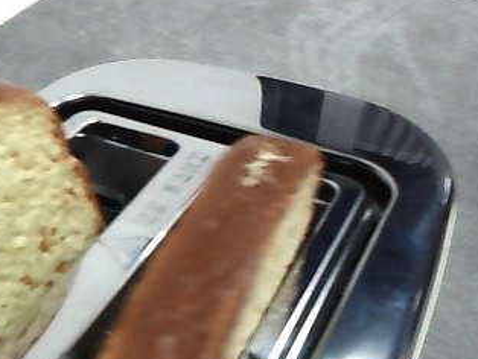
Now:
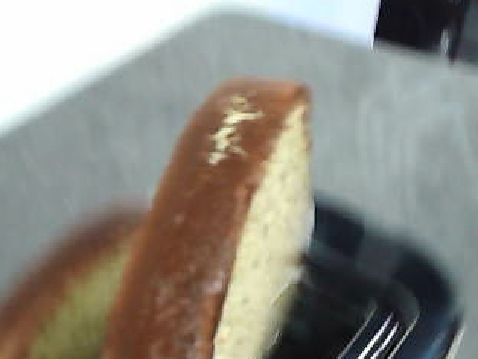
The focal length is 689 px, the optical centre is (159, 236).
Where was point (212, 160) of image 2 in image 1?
moved
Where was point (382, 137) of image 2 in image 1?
[320, 63]
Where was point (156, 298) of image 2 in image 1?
moved
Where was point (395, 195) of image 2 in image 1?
hidden
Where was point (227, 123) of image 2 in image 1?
moved
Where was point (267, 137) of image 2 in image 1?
moved
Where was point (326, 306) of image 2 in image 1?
hidden
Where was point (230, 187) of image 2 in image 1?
moved
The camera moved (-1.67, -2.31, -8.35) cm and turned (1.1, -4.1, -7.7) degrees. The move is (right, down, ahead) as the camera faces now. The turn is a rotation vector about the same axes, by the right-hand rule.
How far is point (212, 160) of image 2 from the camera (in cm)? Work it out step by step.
In image 1: it moved, so can't triangulate
Depth ≈ 11.4 cm
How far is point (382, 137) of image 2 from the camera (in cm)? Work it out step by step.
In image 1: (320, 63)
Lens distortion: small
Corrected for the turn = (320, 63) rotated by (-1.1, 4.1, 7.7) degrees = (393, 100)
Parallax in y = 100 - 137 = -37 px
Pixels from centre = 100 - 236 = -136 px
Depth = (focal length × move down - pixels from centre × move ahead) / parallax = (689 × (-2.31) - (-136) × (-8.35)) / (-37) = (-1591.59 - 1135.6) / (-37) = -2727.19 / (-37) = 73.7 cm
